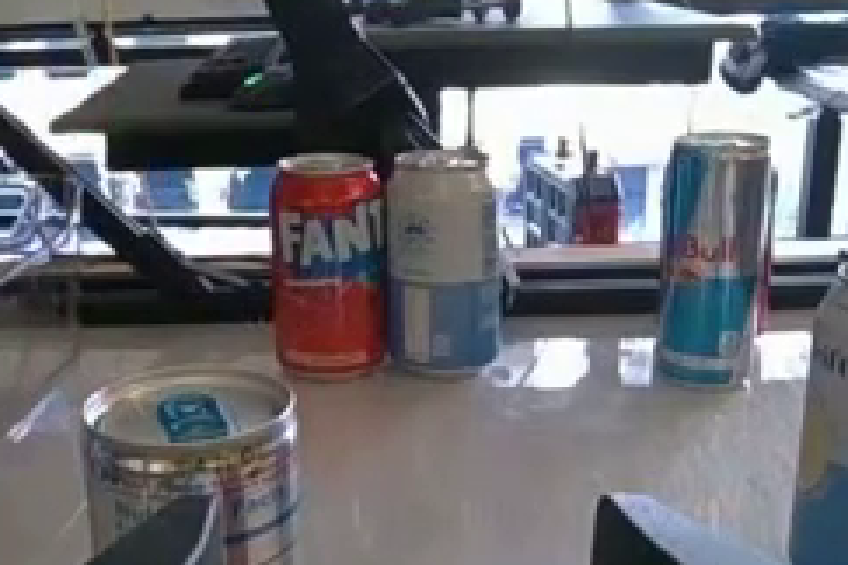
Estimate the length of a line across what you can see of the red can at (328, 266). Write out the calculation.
Real size ≈ 6.1 cm
Edge pixels: (273, 266), (382, 266)
Apparent size = 382 − 273 = 109 px
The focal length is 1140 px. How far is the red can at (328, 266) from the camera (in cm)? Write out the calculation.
Distance from the camera = focal length × real size ÷ apparent size = 1140 × 6.1 ÷ 109 = 63.8 cm
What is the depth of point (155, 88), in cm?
147.7
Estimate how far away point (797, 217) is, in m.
2.873
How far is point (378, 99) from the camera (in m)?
0.715
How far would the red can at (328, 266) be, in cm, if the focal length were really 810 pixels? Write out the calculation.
Distance from the camera = focal length × real size ÷ apparent size = 810 × 6.1 ÷ 109 = 45.3 cm
